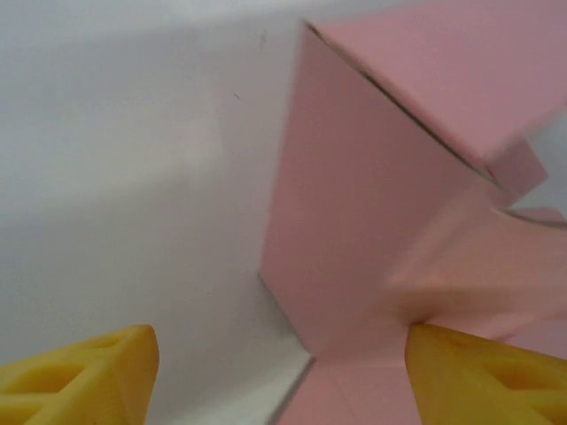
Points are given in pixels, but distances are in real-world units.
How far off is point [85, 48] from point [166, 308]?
115 mm
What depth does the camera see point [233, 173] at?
150 mm
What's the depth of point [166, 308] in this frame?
126 mm
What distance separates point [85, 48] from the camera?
146 mm
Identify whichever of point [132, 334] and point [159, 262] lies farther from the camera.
point [159, 262]
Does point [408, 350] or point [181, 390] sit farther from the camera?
point [181, 390]
